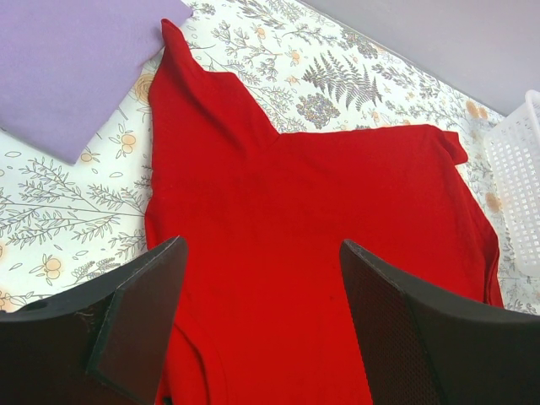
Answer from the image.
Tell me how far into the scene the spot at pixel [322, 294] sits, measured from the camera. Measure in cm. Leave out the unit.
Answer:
37
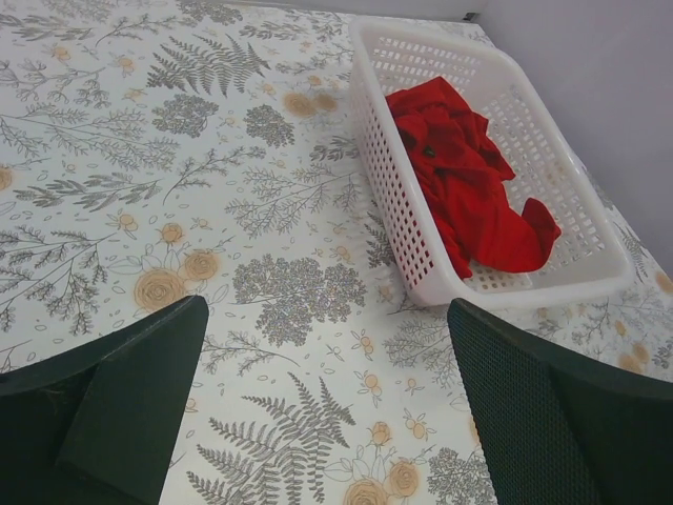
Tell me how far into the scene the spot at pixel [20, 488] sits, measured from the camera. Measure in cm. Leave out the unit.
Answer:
7
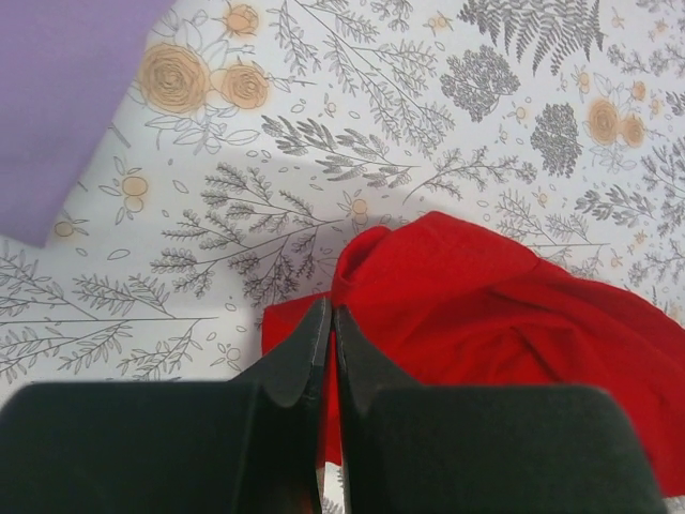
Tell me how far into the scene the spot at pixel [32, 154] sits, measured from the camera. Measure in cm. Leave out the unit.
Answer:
20
